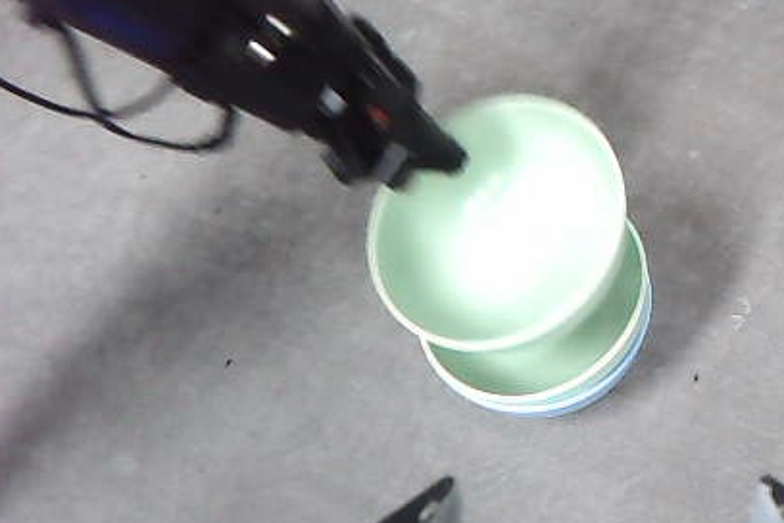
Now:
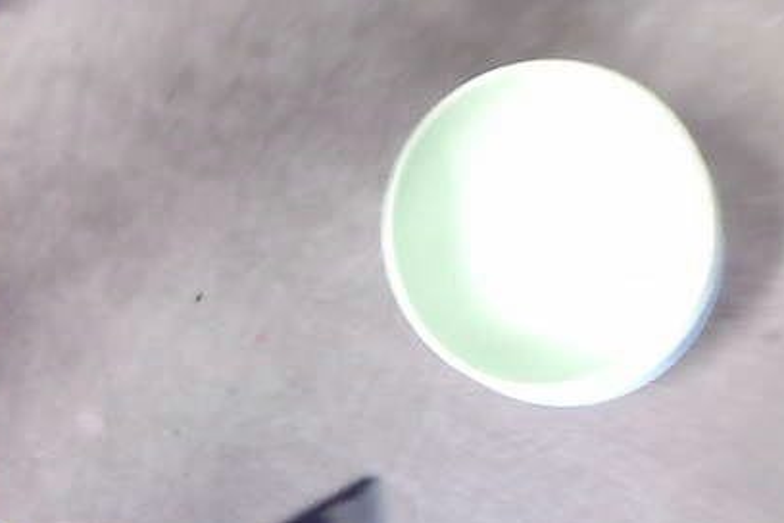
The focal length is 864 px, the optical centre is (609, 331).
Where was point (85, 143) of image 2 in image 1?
[143, 247]
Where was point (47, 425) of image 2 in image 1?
[87, 467]
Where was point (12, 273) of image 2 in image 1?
[69, 347]
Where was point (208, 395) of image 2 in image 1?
[231, 437]
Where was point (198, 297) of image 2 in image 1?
[228, 361]
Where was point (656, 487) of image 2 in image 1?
[603, 496]
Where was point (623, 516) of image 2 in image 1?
[577, 521]
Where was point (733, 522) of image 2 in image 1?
[666, 521]
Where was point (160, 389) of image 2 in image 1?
[190, 434]
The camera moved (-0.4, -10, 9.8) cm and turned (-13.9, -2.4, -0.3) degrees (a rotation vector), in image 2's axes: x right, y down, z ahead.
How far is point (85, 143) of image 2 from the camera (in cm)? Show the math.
In image 1: (143, 247)
Lens distortion: small
With the camera's turn undone = (143, 247) rotated by (13.9, 2.4, 0.3) degrees = (166, 28)
Shift in y = 28 - 143 = -115 px
Pixels from centre = 28 - 331 = -303 px
Depth = (focal length * move down - pixels from centre * move ahead) / shift = (864 * (-10) - (-303) * 9.8) / (-115) = (-8640 - (-2969.4)) / (-115) = -5670.6 / (-115) = 49.3 cm
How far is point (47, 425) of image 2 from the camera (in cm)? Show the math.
In image 1: (87, 467)
Lens distortion: small
With the camera's turn undone = (87, 467) rotated by (13.9, 2.4, 0.3) degrees = (139, 253)
Shift in y = 253 - 425 = -172 px
Pixels from centre = 253 - 331 = -78 px
Depth = (focal length * move down - pixels from centre * move ahead) / shift = (864 * (-10) - (-78) * 9.8) / (-172) = (-8640 - (-764.4)) / (-172) = -7875.6 / (-172) = 45.8 cm
